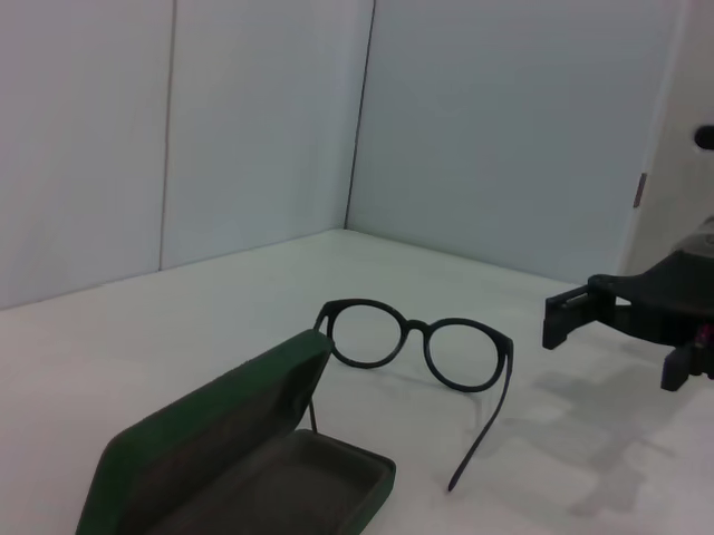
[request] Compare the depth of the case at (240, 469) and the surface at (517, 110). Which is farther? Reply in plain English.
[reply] The surface at (517, 110) is further.
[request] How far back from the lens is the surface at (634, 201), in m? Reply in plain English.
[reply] Around 0.833 metres.
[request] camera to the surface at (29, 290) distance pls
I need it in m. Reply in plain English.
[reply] Maybe 0.556 metres.
